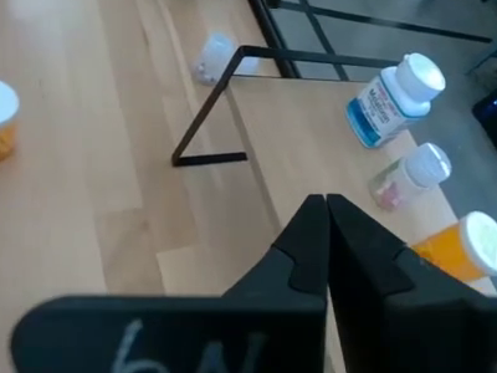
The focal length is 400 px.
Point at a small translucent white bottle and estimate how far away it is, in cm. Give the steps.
Location: (420, 170)
Endpoints: (375, 199), (445, 154)
Apparent span = sqrt((445 - 375)^2 + (199 - 154)^2) = 83 px
Actual span: about 6.7 cm
Distance from the camera = focal length * actual span / apparent span = 400 * 6.7 / 83 = 32.3 cm
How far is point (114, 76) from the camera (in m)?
0.46
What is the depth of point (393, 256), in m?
0.07
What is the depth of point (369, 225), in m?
0.09
